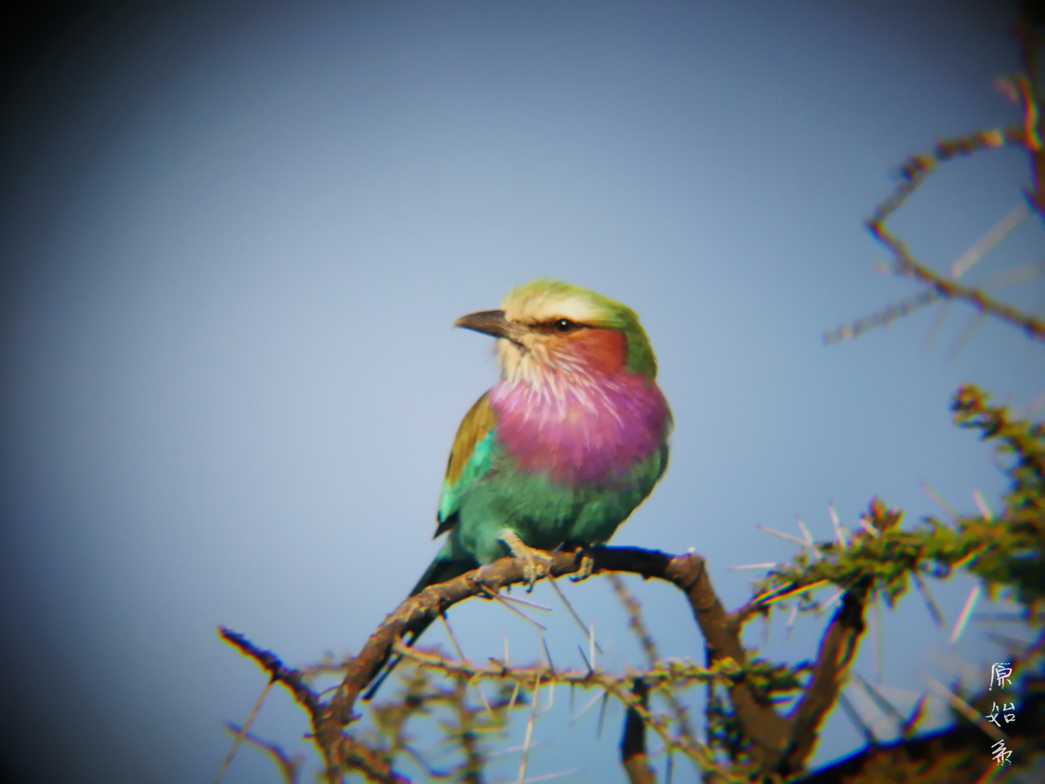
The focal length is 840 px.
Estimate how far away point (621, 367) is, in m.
0.503
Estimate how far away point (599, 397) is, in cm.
48.6
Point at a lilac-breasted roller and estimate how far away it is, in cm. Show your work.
Position in the image: (553, 432)
Edge pixels: (368, 695), (613, 300)
Size in pixels = √((613 − 368)² + (695 − 300)²) = 465 px
Physical size ≈ 27.0 cm
Depth = focal length × physical size ÷ size in pixels = 840 × 27.0 ÷ 465 = 48.8 cm
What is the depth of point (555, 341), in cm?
51.1
